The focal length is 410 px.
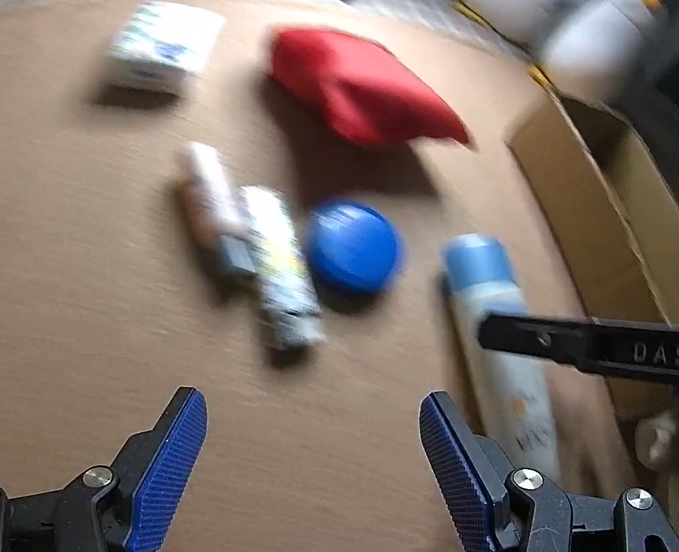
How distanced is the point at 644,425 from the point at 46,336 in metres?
0.387

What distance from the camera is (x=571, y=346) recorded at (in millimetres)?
145

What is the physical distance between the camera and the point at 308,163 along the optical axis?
234 mm

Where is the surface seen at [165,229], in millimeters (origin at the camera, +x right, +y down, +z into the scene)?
(-84, -23, 186)

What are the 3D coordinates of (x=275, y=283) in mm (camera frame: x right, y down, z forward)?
(-29, 3, 185)

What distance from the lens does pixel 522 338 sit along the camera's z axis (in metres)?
0.171

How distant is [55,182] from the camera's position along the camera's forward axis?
173mm

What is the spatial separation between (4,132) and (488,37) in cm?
53.1

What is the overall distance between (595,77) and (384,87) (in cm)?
36.4

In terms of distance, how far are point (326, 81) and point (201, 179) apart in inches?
3.34

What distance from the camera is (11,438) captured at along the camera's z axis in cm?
12.1

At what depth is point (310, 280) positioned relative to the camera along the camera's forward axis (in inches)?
7.95

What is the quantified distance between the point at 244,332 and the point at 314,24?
276mm

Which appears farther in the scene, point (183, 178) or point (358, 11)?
point (358, 11)

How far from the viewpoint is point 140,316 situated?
16.4 cm

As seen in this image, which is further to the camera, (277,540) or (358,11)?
(358,11)

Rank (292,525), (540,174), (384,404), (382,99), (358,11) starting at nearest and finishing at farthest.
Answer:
(292,525) → (384,404) → (382,99) → (540,174) → (358,11)

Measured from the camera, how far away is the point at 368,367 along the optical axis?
19.4cm

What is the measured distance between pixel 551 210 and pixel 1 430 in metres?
0.379

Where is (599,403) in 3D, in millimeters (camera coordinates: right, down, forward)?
(188, 90, 243)

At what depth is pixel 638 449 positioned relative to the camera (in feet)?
0.784

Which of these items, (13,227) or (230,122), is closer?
(13,227)

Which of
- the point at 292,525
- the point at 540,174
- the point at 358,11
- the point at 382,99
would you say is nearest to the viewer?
the point at 292,525
